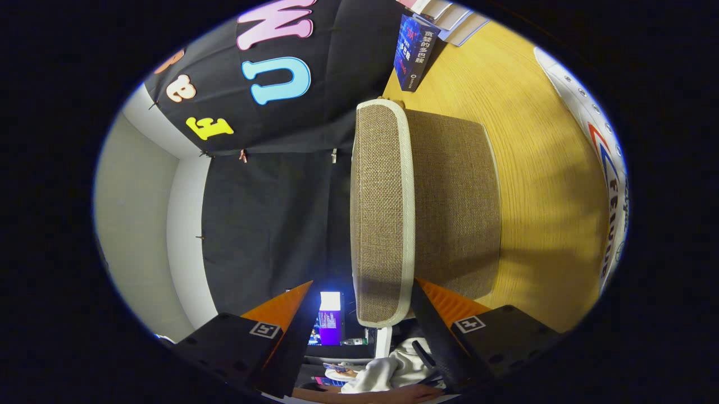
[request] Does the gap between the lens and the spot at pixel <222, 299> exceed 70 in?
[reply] No
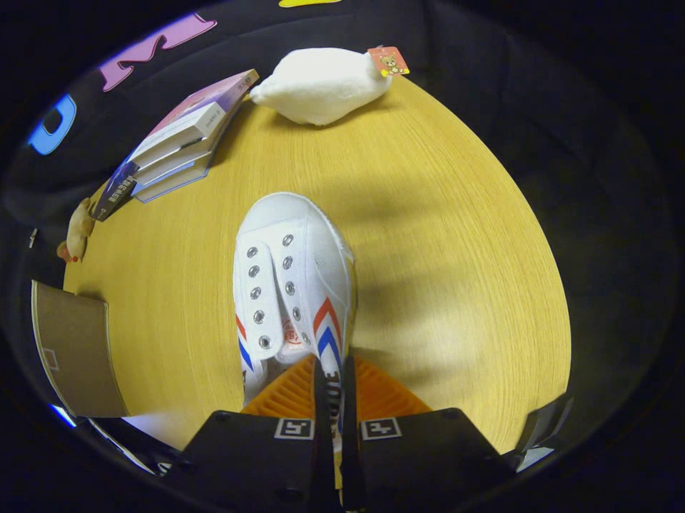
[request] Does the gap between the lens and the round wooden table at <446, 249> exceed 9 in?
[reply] No
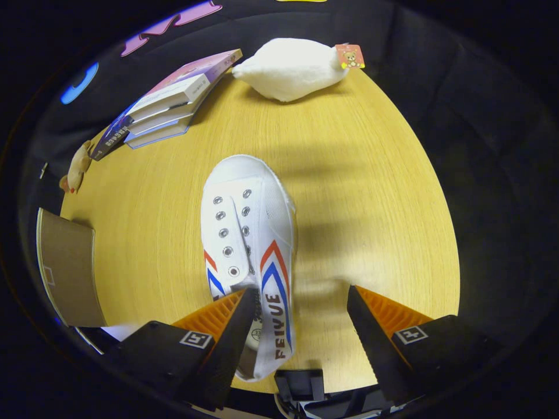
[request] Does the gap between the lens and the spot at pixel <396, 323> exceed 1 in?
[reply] Yes
